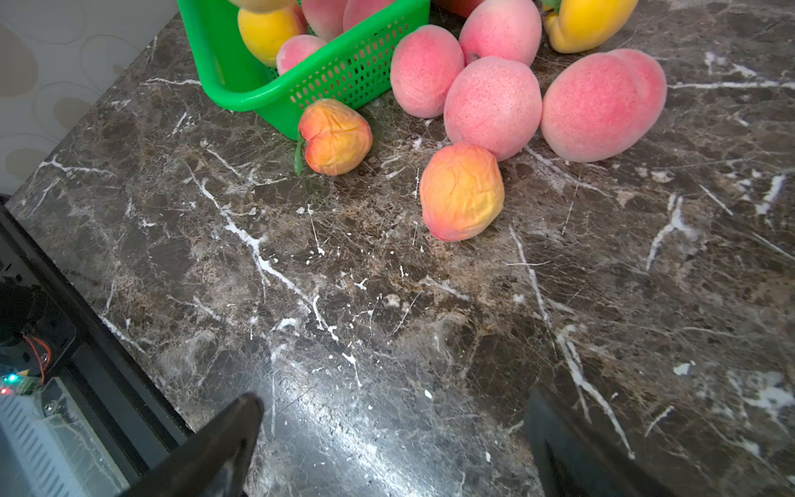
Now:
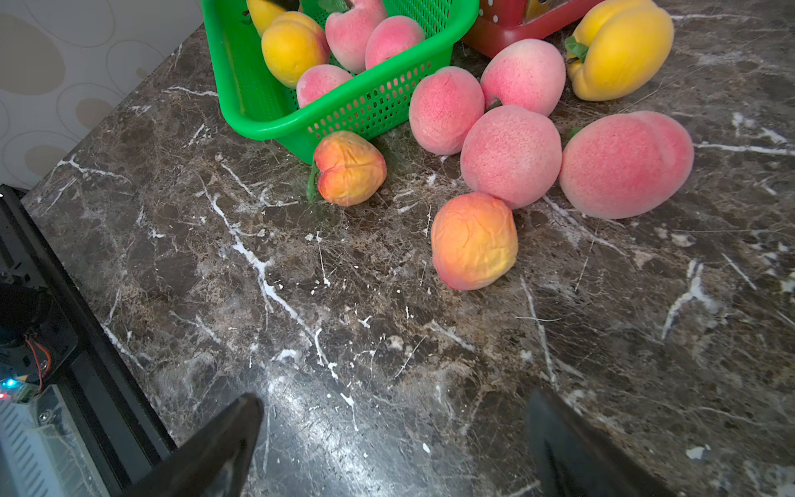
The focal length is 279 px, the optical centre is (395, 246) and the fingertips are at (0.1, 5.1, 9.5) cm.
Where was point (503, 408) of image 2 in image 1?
[500, 349]
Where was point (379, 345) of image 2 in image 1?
[376, 304]
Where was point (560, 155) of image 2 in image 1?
[539, 102]
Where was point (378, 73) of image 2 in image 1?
[356, 35]
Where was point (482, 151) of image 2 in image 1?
[464, 103]
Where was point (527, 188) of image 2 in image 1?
[509, 135]
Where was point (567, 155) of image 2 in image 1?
[546, 102]
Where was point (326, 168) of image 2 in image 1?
[312, 136]
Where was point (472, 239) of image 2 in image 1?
[459, 185]
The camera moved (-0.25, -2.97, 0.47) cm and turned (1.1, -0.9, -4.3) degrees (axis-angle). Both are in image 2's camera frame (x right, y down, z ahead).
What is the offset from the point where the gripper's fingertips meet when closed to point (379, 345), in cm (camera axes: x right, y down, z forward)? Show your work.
Match in image 1: (376, 304)
Lens distortion: small, but non-square pixels can throw off triangulation
Depth by eye: about 25.5 cm
Right of the camera: about -1.5 cm
Down from the camera: about 8.4 cm
From the fingertips = (right, down, depth) - fingertips = (-1.5, 8.4, 25.5) - (0.1, 5.1, 9.5) = (-1.6, 3.3, 16.0) cm
Would closing now pinch that exact spot? no
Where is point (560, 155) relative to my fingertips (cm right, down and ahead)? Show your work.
Match in image 1: (539, 102)
Lens distortion: small, but non-square pixels can throw off triangulation
Depth by eye: about 22.7 cm
Right of the camera: about 13.4 cm
Down from the camera: about -6.9 cm
From the fingertips = (right, down, depth) - fingertips = (13.4, -6.9, 22.7) - (0.1, 5.1, 9.5) = (13.3, -12.0, 13.2) cm
Would closing now pinch that exact spot? no
